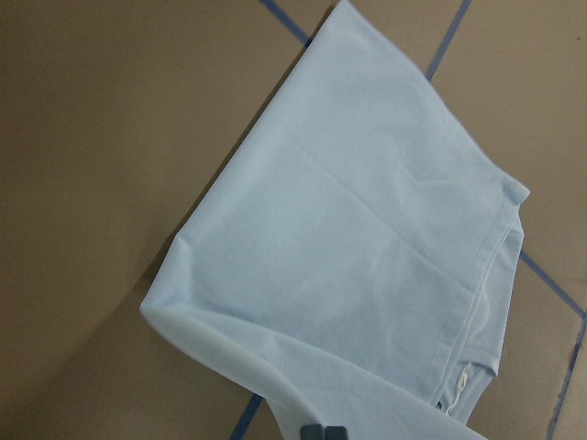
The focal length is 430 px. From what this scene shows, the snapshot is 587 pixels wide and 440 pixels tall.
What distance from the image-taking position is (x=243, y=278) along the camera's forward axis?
35.0cm

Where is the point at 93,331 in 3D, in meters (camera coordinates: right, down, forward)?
(-0.140, 0.076, 0.297)

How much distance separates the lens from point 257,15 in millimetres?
394

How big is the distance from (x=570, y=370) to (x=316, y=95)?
0.464 meters

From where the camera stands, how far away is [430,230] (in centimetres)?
44.9

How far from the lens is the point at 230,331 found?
329mm

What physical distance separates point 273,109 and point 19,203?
0.212m

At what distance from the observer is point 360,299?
1.312 feet

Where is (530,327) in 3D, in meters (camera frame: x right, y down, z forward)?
(0.283, 0.126, 0.508)

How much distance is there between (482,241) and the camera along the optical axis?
1.584ft

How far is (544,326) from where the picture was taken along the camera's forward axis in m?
0.520

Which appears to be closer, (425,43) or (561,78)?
(425,43)

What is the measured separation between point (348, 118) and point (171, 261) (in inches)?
8.64

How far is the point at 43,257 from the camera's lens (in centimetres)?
29.0

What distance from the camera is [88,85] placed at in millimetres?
317

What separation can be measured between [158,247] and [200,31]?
0.188 m

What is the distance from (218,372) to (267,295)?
75 millimetres

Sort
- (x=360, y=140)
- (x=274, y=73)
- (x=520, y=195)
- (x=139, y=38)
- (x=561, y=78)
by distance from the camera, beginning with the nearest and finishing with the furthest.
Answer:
1. (x=139, y=38)
2. (x=274, y=73)
3. (x=360, y=140)
4. (x=520, y=195)
5. (x=561, y=78)

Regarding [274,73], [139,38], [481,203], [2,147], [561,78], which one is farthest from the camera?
[561,78]

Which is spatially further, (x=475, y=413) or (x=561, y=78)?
(x=561, y=78)

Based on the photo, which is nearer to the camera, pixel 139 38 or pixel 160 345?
pixel 160 345

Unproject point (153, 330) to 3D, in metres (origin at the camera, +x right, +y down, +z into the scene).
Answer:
(-0.104, 0.080, 0.316)

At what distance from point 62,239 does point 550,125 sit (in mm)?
606
